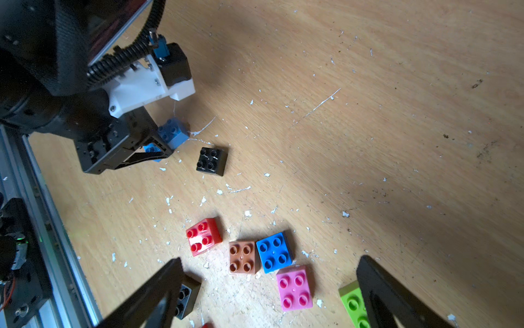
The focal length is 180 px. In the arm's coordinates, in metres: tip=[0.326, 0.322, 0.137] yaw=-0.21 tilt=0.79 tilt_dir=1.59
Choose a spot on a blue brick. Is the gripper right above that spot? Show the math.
Blue brick: at (273, 251)
Where the gripper would land: (289, 244)
Offset right in the image ≈ -0.016 m
Offset up in the image ≈ -0.006 m
Image right, in the arm's axes = (cos(yaw), sin(yaw)) = (cos(-0.21), sin(-0.21)) = (0.978, -0.208)
Image up, in the arm's axes = (-sin(yaw), cos(yaw)) = (0.208, 0.978)
Move = offset right × image right + offset up × image up = -0.016 × (0.978, -0.208) + (-0.006) × (0.208, 0.978) = (-0.017, -0.003) m
Target = tip + move = (0.326, 0.322) + (-0.017, -0.003) = (0.309, 0.319) m
Length of the move = √((-0.017)² + (-0.003)²) = 0.017 m
Lined up (within 0.02 m)? 0.017 < 0.02, so yes
